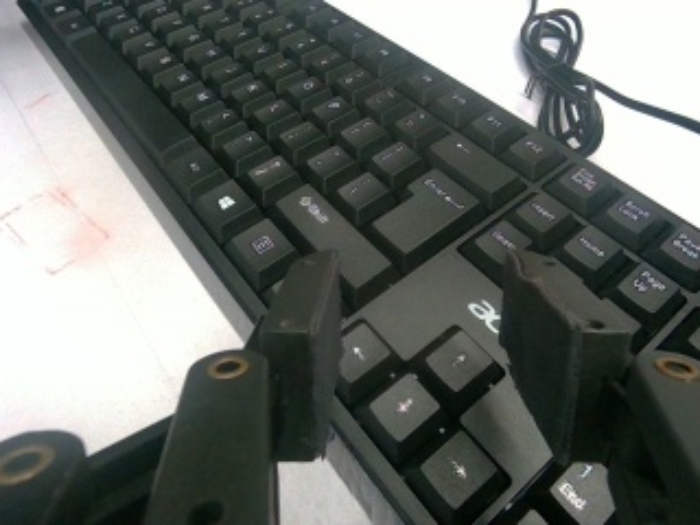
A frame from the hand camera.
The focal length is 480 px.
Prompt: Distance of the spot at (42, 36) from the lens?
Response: 10.1 in

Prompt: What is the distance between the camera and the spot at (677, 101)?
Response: 8.6 in

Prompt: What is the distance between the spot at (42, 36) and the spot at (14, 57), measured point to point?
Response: 1.0 in

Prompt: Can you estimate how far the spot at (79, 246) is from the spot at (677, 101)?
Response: 10.7 in

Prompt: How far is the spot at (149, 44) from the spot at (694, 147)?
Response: 10.0 in

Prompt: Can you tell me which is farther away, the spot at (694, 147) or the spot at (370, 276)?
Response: the spot at (694, 147)

